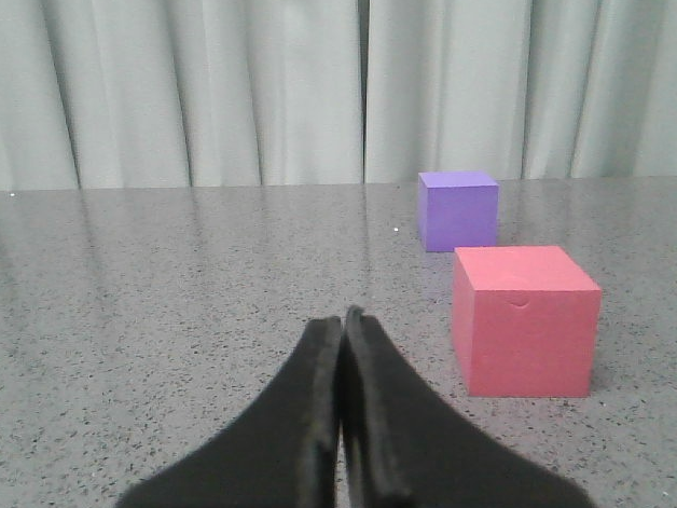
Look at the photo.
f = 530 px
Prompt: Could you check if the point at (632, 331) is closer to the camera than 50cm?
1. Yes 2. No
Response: 1. Yes

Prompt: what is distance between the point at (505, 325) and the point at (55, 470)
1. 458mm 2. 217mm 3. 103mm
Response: 2. 217mm

